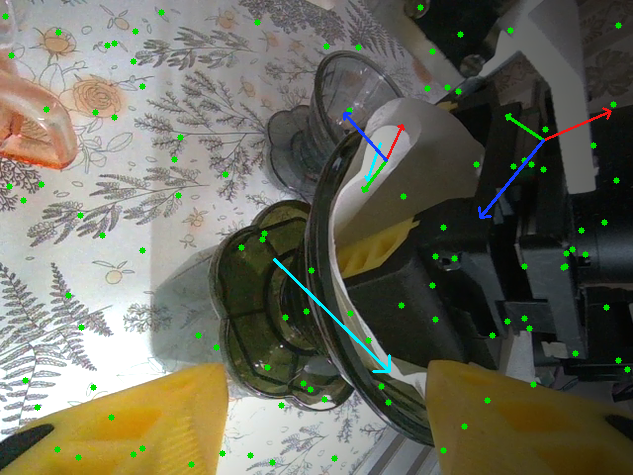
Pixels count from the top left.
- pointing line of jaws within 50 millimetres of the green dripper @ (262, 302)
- yes
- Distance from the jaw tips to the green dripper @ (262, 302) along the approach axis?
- 64 millimetres
